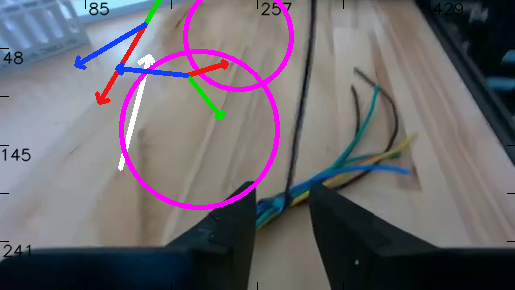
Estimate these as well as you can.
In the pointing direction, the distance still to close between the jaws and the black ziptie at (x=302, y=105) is 0.108 meters.
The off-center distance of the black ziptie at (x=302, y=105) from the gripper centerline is 0.023 meters to the right.
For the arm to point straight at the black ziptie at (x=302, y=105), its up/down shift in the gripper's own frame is 0.016 meters up.
